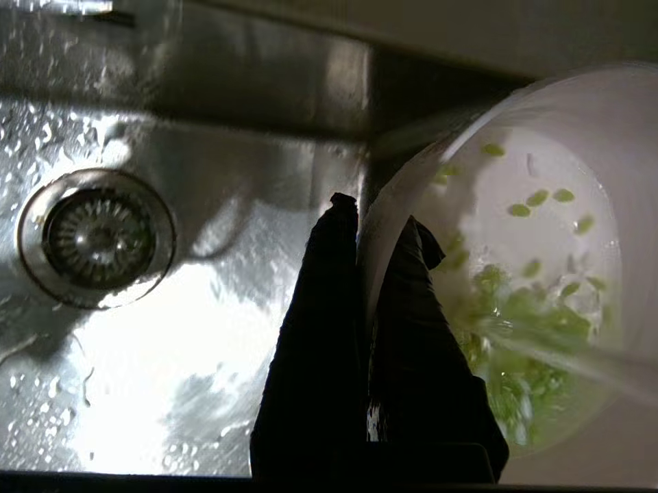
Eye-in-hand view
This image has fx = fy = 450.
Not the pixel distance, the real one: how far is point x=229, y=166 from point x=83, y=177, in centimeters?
11.9 centimeters.
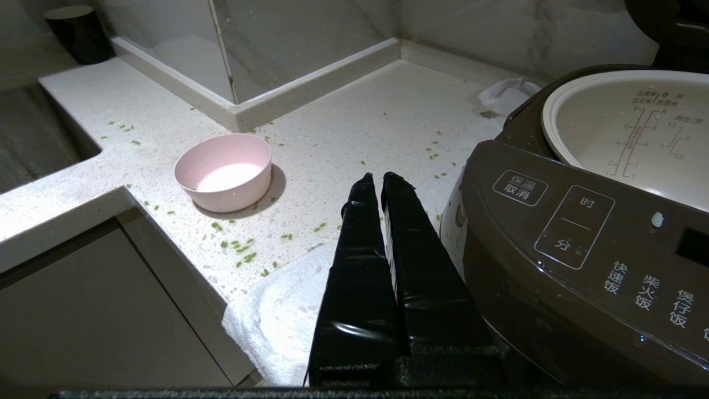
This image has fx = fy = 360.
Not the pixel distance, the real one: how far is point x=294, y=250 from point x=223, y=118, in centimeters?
29.9 centimeters.
